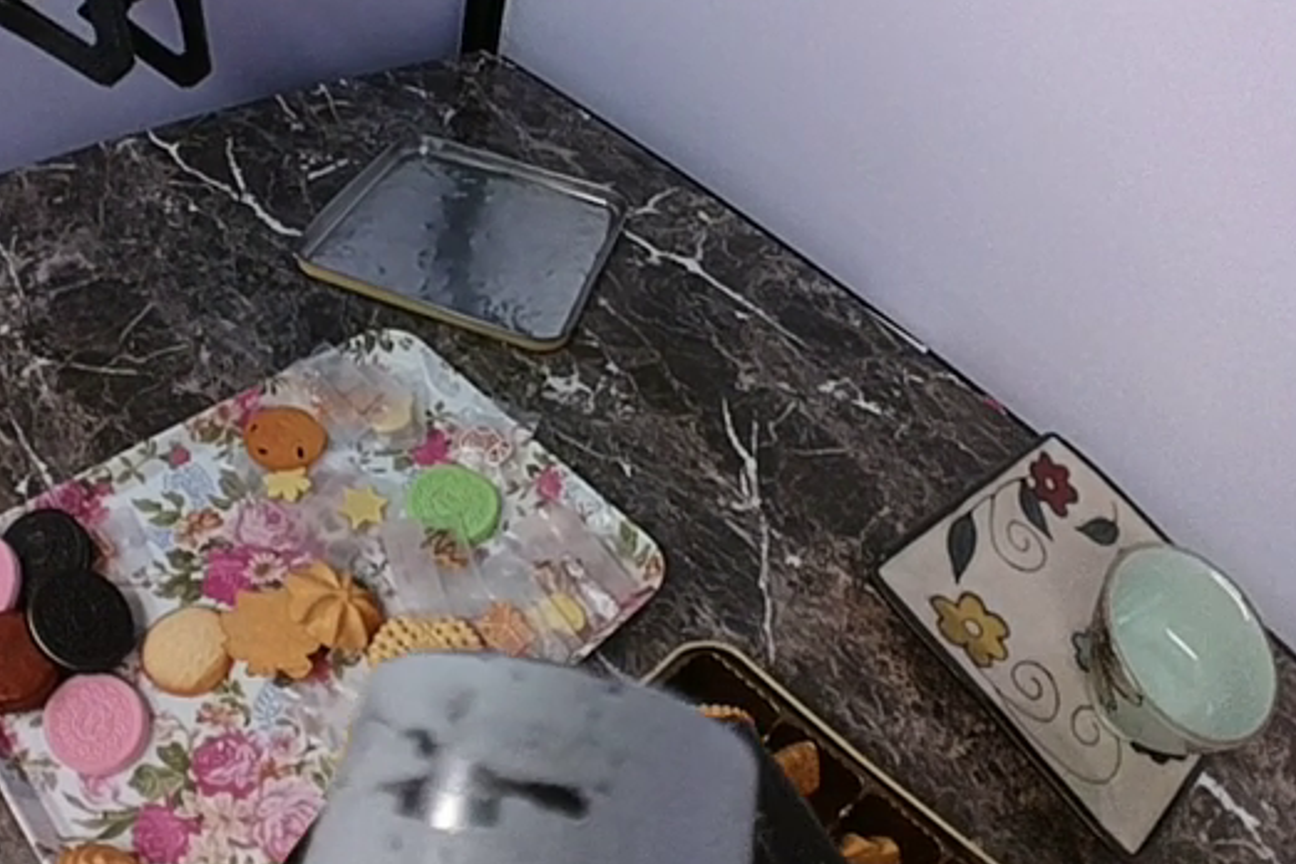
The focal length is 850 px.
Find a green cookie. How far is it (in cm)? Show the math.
Location: (455, 500)
Edge pixels: (410, 486), (497, 516)
Apparent span = √((497 − 410)² + (516 − 486)²) = 92 px
True span ≈ 4.4 cm
Depth = focal length × true span / apparent span = 850 × 4.4 / 92 = 40.7 cm
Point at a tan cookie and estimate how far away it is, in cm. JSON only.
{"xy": [184, 656], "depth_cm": 30.9}
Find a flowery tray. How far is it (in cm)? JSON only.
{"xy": [224, 790], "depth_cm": 27.5}
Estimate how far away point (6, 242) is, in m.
0.490
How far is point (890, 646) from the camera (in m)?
0.379
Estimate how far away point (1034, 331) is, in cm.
52.5
